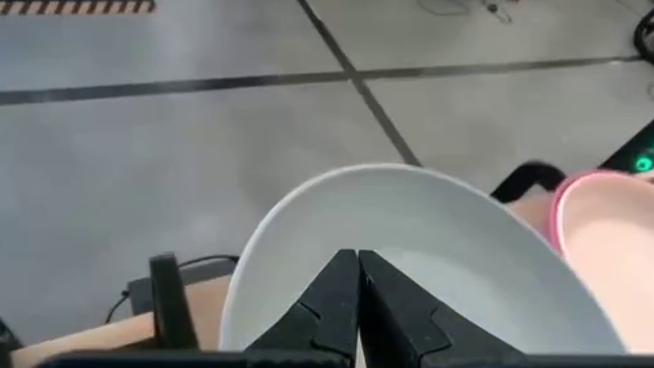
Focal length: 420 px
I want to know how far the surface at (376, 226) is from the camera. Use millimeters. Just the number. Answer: 213
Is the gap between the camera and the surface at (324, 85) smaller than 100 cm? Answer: no
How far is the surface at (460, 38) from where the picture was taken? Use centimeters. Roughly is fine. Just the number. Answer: 274
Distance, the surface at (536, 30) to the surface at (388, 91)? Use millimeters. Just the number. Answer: 1697
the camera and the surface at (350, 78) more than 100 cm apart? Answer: yes
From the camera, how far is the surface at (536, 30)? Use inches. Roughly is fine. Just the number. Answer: 123
